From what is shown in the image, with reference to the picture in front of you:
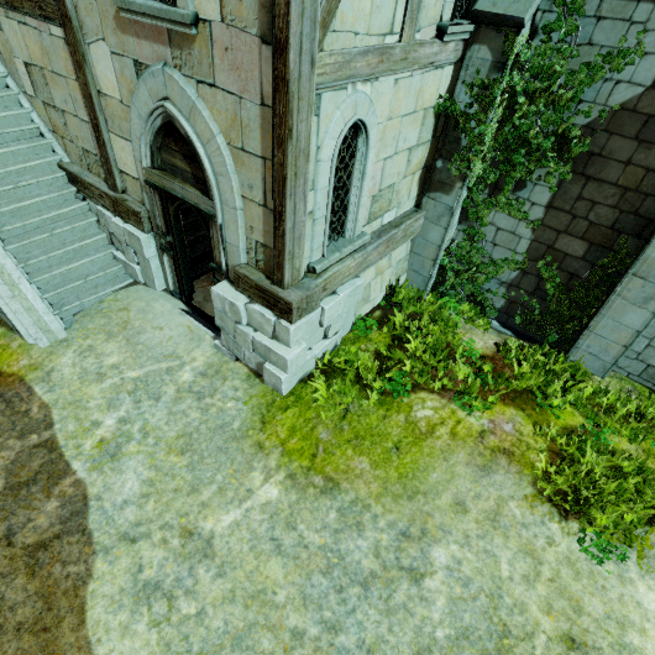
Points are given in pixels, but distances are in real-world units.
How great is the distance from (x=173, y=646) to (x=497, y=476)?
4688 millimetres

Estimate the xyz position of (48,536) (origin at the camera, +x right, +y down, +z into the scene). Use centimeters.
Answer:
(-352, 265, 476)

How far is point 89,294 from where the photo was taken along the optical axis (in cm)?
793

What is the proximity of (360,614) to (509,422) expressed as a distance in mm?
3697

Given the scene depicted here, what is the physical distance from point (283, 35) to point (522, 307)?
6.61 metres

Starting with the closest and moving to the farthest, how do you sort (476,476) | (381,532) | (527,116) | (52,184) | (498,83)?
(381,532) < (476,476) < (498,83) < (527,116) < (52,184)

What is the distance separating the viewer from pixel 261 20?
406cm

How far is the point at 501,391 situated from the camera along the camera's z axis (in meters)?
6.86

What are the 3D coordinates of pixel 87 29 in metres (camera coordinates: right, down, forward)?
(-3.48, -4.29, 5.88)

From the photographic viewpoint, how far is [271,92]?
439cm

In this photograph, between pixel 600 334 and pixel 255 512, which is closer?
pixel 255 512

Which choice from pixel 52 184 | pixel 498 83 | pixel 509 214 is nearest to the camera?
pixel 498 83

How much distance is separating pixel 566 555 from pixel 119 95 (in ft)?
29.9

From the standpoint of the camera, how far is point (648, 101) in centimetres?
601

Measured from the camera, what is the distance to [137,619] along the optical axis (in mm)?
4225

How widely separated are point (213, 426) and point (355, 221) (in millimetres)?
4029

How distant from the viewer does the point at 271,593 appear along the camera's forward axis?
4546 millimetres

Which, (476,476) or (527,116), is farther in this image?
(527,116)

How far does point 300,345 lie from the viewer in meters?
6.14

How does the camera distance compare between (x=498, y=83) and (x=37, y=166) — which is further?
(x=37, y=166)

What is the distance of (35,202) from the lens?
7827 mm

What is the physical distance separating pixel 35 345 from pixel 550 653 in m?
9.01

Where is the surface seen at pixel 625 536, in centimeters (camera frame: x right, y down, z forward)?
(395, 279, 519)
